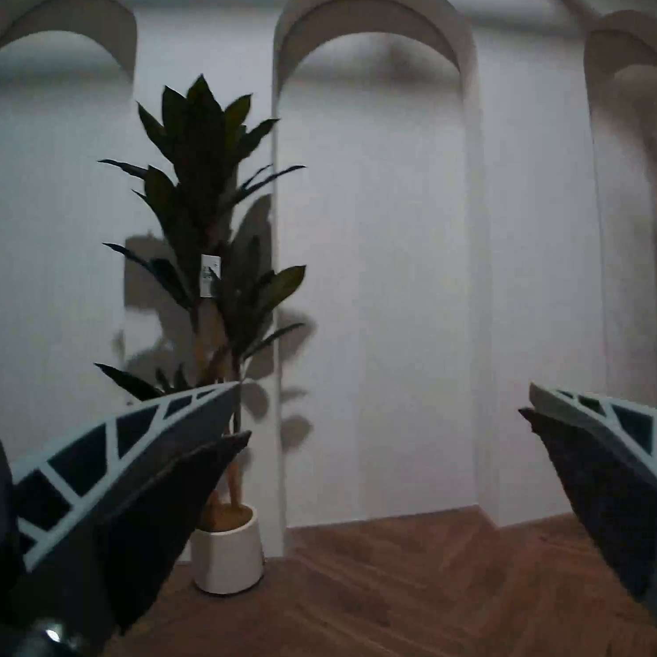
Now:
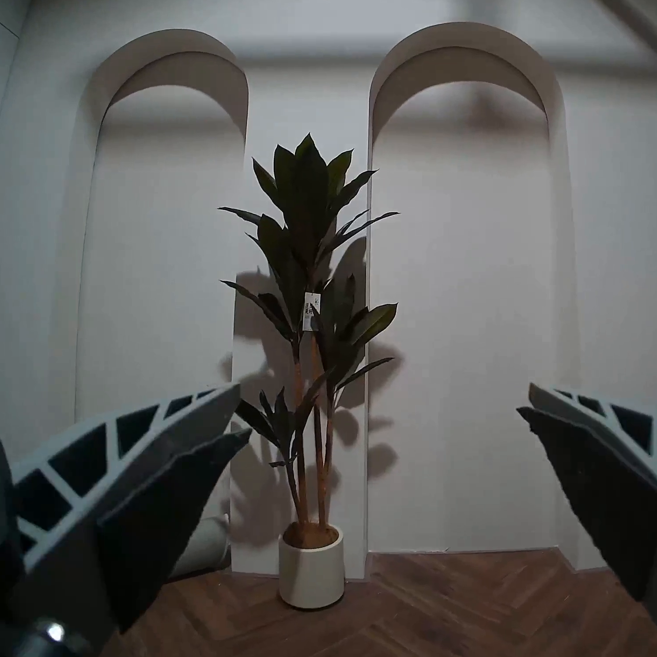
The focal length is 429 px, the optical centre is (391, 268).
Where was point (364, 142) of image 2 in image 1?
[266, 91]
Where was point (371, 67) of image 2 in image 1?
[275, 12]
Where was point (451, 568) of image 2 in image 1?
[373, 535]
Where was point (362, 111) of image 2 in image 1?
[265, 59]
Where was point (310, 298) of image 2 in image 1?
[208, 261]
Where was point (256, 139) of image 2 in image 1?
[144, 85]
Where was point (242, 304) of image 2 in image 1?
[132, 271]
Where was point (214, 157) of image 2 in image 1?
[101, 109]
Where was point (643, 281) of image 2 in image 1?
[554, 239]
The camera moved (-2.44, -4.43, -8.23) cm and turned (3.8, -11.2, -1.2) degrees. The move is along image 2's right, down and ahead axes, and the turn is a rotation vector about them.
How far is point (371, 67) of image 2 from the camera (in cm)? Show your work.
Match in image 1: (275, 12)
Lens distortion: too large to triangulate
Depth by eye ≈ 170.4 cm
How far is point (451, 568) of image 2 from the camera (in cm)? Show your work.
Match in image 1: (373, 535)
Lens distortion: too large to triangulate
Depth by eye ≈ 151.8 cm
